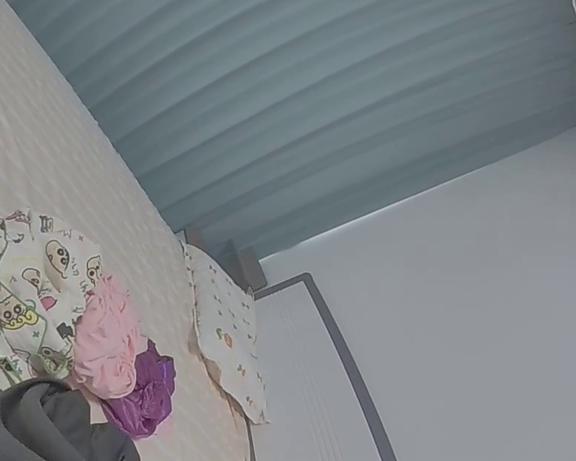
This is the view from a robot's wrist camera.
The depth of the surface at (400, 204) is seven feet.
The camera's distance to the surface at (375, 253) comes out to six feet.
The actual distance between the surface at (400, 204) and the surface at (12, 116) is close to six feet.
The surface at (286, 136) has a depth from the camera of six feet.
The distance from the camera to the surface at (239, 122) exceeds that to the surface at (12, 116) by four feet.
The 3D distance between the surface at (375, 253) and the surface at (286, 136) comes to two feet.
